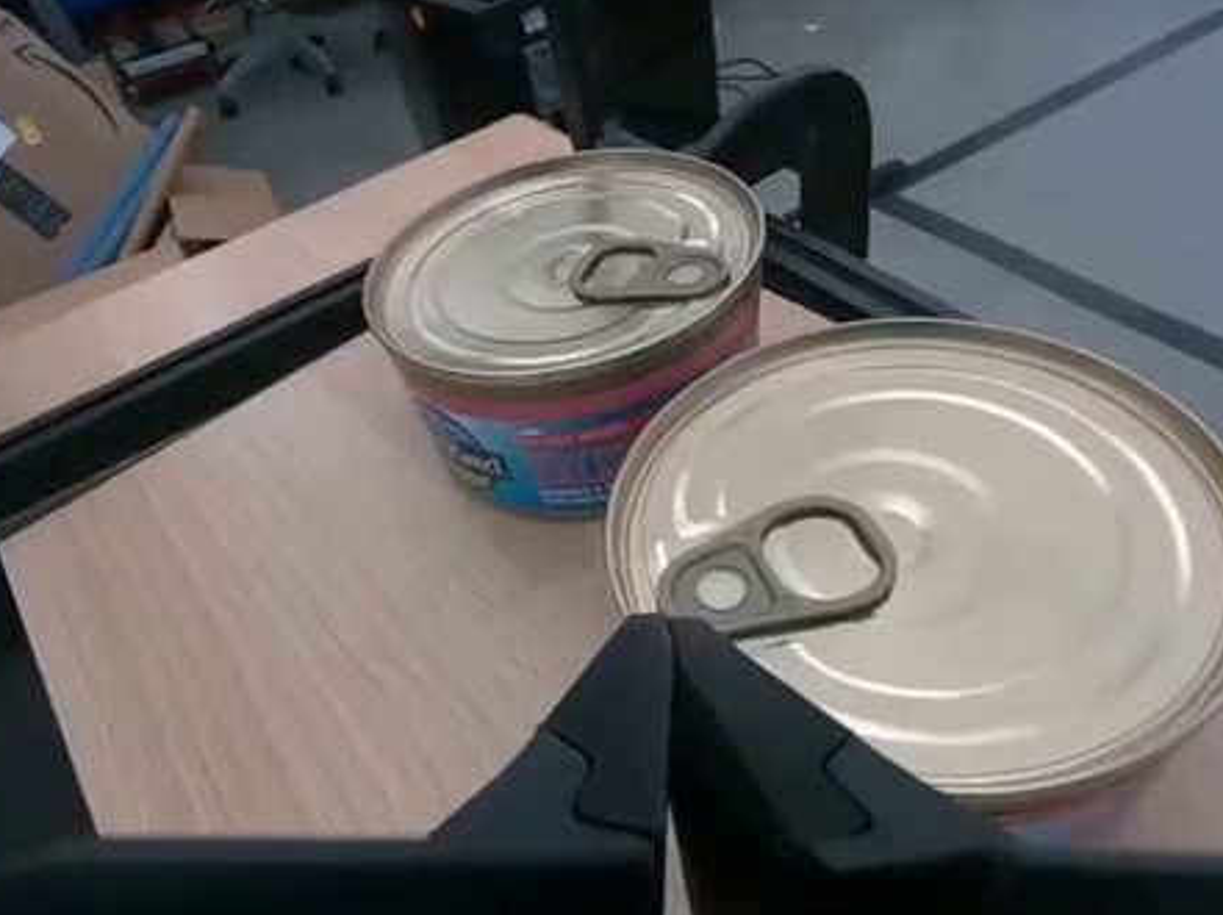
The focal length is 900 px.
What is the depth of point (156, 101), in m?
3.100
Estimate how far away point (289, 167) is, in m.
2.640
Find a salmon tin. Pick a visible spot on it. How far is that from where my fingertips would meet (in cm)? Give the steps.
Where the fingertips would meet: pixel (665, 651), depth: about 10.9 cm
Salmon tin: pixel (561, 298), depth: about 18.7 cm
Ahead = object depth - fingertip depth = 18.7 - 10.9 = 7.8 cm
Right of the fingertips: about -1.4 cm
Down from the fingertips: about -6.0 cm
Distance = sqrt(ahead^2 + right^2 + down^2) = sqrt(7.8^2 + (-1.4)^2 + (-6.0)^2) = 9.9 cm
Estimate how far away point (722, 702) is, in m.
0.081
